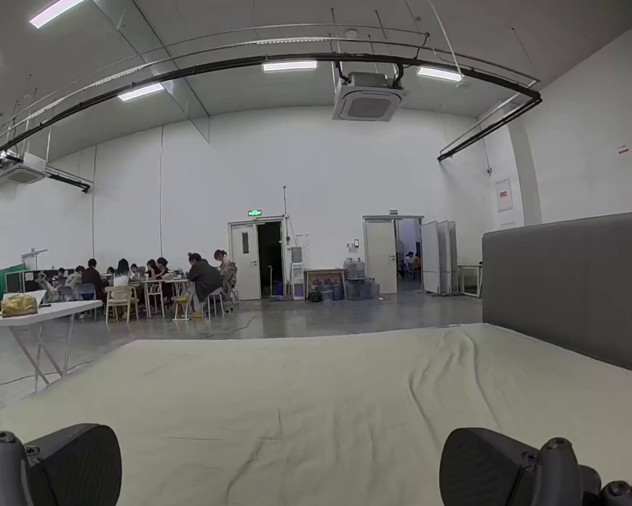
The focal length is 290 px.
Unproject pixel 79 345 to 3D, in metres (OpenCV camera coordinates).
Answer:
(-3.183, 1.162, 2.799)

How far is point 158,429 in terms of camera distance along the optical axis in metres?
0.490

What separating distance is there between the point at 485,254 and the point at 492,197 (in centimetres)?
799.2

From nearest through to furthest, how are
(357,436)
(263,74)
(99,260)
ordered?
(357,436), (263,74), (99,260)

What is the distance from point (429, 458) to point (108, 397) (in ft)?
2.798

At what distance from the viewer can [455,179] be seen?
25.834ft

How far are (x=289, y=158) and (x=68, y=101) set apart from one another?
19.704 feet

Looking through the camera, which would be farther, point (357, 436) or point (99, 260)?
point (99, 260)

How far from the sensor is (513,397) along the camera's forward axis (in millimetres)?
573

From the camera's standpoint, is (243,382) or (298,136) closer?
(243,382)

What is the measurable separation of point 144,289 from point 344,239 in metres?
5.023

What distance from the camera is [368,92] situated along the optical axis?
3.837m

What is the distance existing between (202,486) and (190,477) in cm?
3.6

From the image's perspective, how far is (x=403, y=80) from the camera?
6.370 m

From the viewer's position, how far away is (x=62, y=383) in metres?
0.646

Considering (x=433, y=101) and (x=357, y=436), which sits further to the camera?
(x=433, y=101)

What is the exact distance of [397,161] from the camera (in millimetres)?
7786

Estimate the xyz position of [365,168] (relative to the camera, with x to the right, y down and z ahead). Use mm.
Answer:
(1396, -2346, 7715)

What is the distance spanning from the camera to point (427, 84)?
21.120 feet

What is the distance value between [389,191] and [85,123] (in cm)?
879.3

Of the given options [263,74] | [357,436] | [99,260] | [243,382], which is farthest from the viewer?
[99,260]

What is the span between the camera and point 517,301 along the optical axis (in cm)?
118.2

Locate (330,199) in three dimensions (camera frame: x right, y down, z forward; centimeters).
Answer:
(38.8, -142.5, 760.6)
